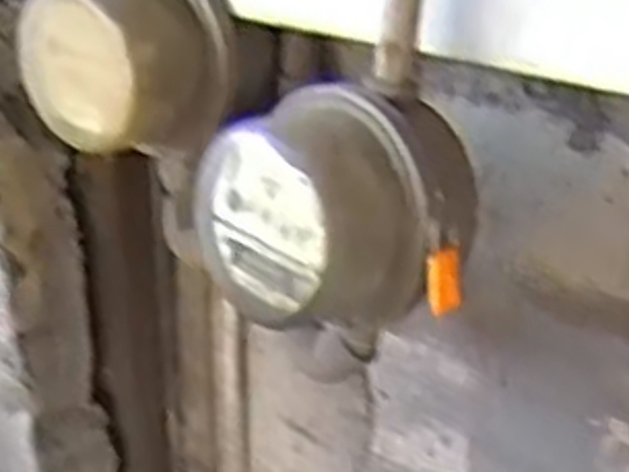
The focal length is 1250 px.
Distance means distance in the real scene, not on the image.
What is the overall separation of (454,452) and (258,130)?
0.448 metres

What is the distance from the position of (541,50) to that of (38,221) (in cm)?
49.9

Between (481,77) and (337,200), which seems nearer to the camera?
(337,200)

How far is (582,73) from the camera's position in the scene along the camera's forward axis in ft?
2.834

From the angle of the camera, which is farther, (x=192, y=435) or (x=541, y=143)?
(x=192, y=435)

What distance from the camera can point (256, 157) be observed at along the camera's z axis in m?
0.837

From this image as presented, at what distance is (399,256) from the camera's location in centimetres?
84.0

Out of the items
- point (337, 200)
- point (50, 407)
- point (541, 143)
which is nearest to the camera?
point (337, 200)

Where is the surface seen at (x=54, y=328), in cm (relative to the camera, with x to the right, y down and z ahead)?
(-24.2, 8.7, 118.4)

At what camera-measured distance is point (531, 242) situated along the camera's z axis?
1016mm

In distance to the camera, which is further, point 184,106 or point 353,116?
point 184,106

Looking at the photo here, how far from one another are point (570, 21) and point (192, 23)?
29.9 centimetres

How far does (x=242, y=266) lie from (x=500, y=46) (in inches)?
9.51

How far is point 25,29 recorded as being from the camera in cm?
102.6

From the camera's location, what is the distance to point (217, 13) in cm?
98.7

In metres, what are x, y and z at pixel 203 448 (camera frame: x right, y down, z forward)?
(-0.116, 0.222, 1.309)

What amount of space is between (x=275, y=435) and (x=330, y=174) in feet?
1.585

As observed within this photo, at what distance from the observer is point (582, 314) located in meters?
1.016

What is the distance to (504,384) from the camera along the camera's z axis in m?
1.093

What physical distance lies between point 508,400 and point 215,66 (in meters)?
0.388

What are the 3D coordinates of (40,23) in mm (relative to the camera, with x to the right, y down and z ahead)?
(-215, -167, 1007)

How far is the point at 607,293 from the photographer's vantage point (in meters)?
0.996

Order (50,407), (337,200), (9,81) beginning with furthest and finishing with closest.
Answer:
(50,407), (9,81), (337,200)
